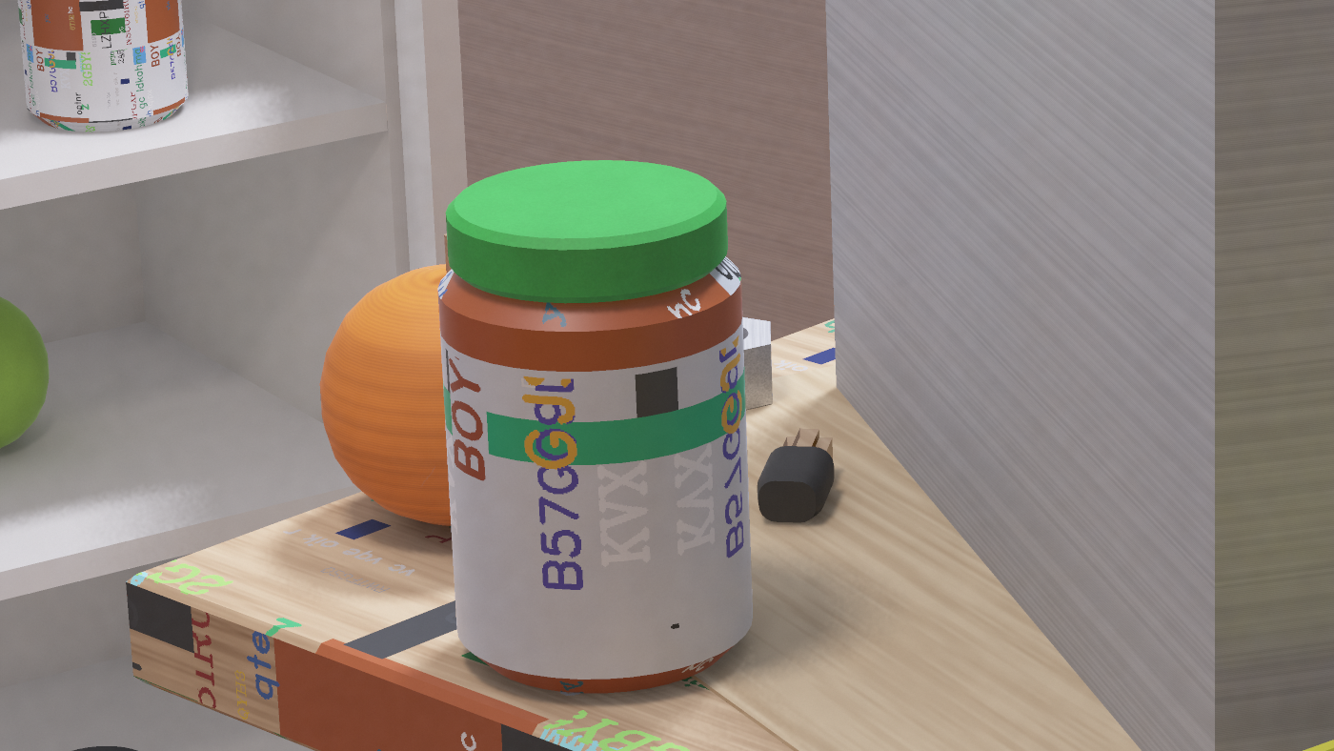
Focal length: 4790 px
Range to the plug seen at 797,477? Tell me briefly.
Approximately 1180 millimetres.
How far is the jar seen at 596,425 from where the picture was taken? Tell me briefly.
I'd say 1060 millimetres.
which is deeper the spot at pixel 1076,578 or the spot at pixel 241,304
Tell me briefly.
The more distant is the spot at pixel 241,304.
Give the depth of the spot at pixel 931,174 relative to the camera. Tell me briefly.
That's 1162 millimetres.
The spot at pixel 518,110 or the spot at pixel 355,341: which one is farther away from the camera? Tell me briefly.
Looks like the spot at pixel 518,110.
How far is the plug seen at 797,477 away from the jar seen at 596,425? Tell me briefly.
Around 130 millimetres.
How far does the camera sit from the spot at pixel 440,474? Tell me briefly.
That's 1162 millimetres.
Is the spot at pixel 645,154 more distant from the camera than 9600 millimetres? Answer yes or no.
no
